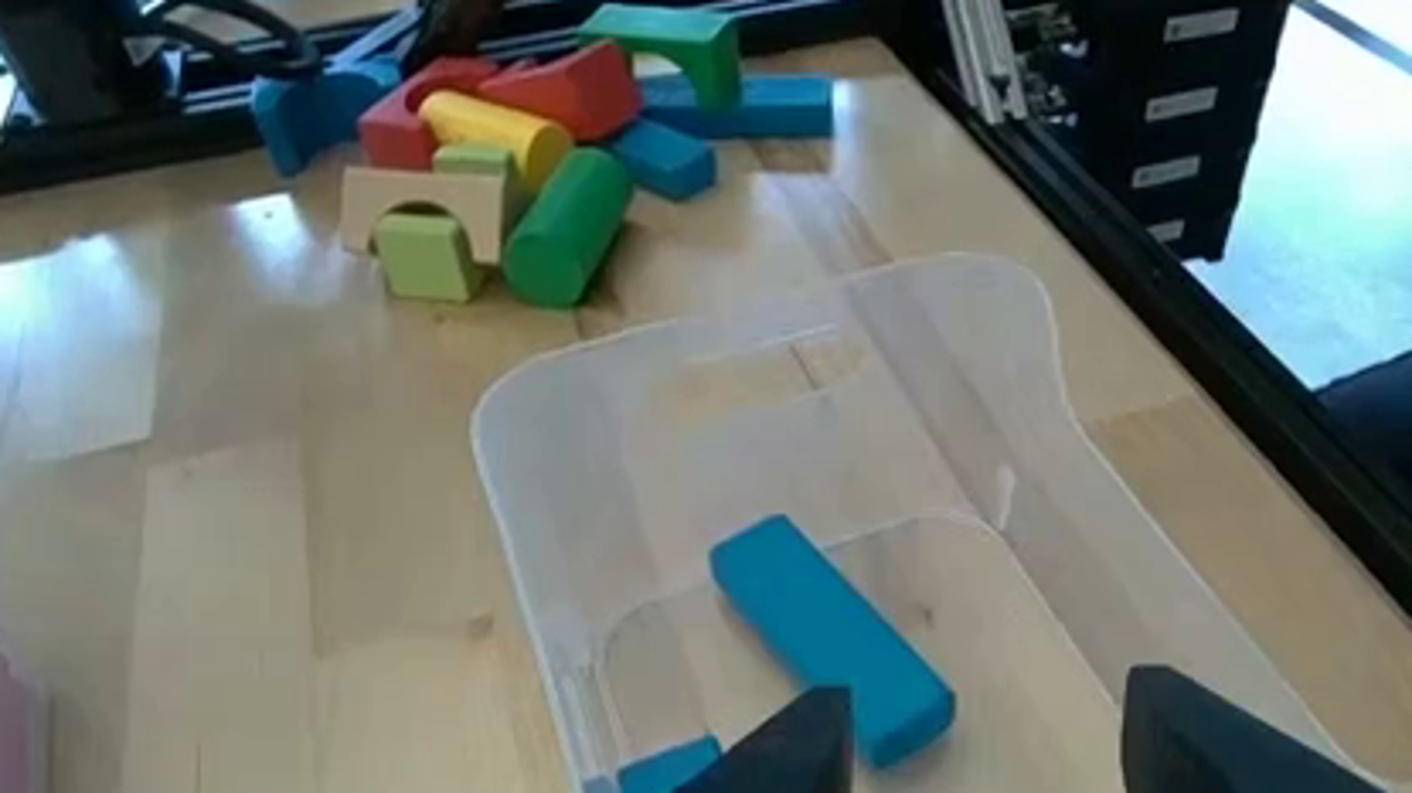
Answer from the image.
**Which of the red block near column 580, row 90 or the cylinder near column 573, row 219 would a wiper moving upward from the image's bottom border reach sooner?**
The cylinder.

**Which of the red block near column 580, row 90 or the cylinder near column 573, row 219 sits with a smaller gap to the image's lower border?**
The cylinder.

